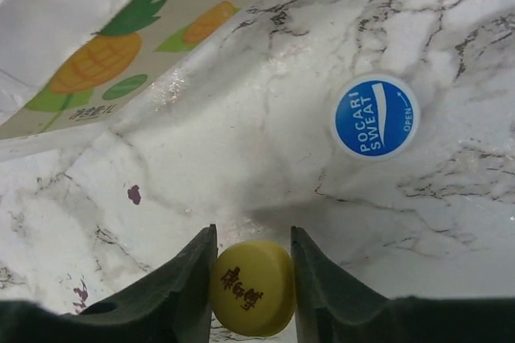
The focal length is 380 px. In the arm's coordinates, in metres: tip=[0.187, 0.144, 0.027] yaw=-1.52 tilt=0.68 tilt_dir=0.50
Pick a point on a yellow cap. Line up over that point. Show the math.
Yellow cap: pixel (252, 296)
Where the gripper would land: (269, 226)
Error right in the image ≈ 0.012 m (measured in the arm's xy plane; from this camera angle, the point appears left of the landing spot)
Error up in the image ≈ -0.005 m
Image right, in the arm's axes = (cos(yaw), sin(yaw)) = (cos(-1.52), sin(-1.52)) = (0.051, -0.999)
Image up, in the arm's axes = (-sin(yaw), cos(yaw)) = (0.999, 0.051)
Move = error right × image right + error up × image up = 0.012 × (0.051, -0.999) + (-0.005) × (0.999, 0.051) = (-0.004, -0.012) m
Goal = tip + move = (0.187, 0.144) + (-0.004, -0.012) = (0.183, 0.132) m
Distance to move = √((-0.004)² + (-0.012)²) = 0.013 m
Lined up to begin with (within 0.02 m)? 0.013 < 0.02, so yes
